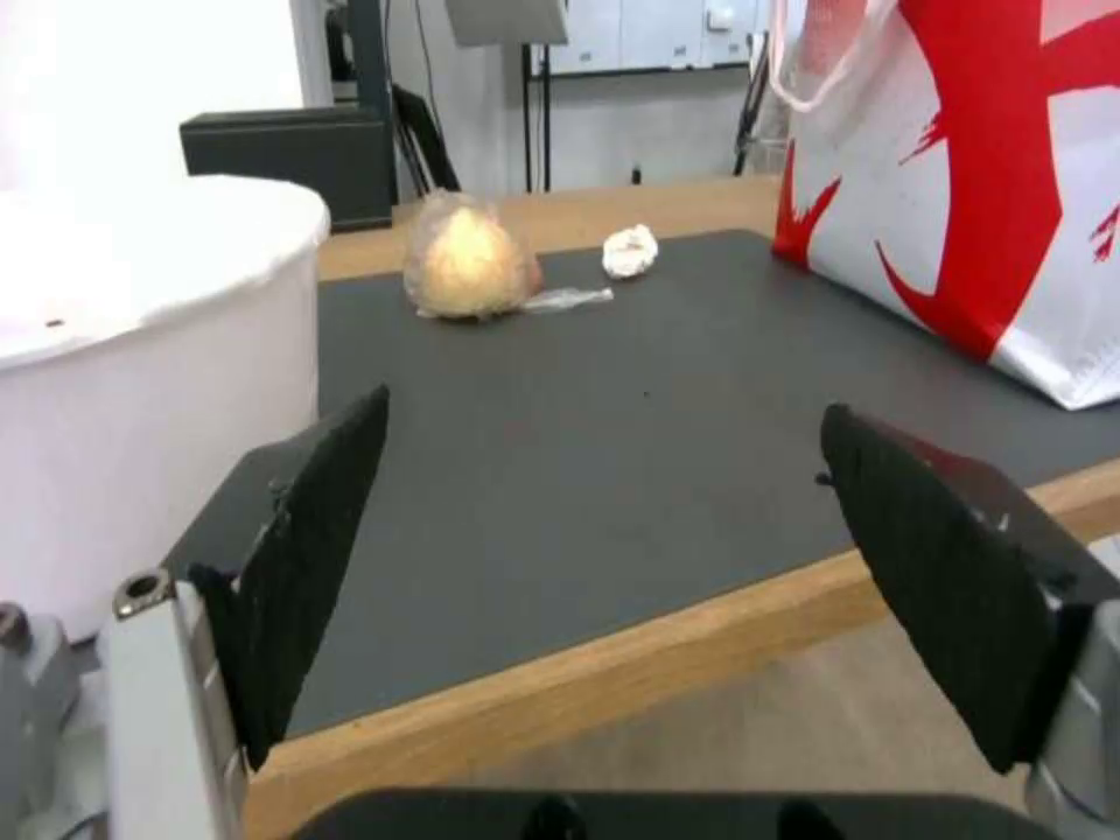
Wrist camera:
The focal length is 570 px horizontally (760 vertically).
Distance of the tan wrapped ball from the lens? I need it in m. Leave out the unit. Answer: 0.411
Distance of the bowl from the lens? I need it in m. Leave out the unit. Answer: 0.176
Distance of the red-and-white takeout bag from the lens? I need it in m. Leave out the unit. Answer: 0.319
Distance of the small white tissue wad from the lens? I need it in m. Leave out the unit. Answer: 0.507
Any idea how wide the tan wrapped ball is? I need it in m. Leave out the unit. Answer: 0.099
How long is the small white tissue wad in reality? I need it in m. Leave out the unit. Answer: 0.052
